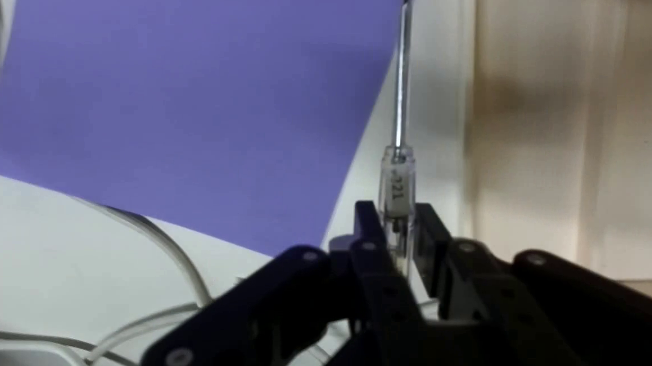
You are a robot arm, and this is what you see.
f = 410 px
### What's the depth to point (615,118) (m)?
Approximately 0.287 m.

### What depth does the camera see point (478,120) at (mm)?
About 292 mm from the camera.

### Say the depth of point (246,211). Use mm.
It's about 323 mm away.

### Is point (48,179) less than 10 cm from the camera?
no

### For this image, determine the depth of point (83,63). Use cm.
Roughly 29.4 cm from the viewpoint.

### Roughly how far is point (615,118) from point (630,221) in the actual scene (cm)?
Somewhere around 8.0 cm.

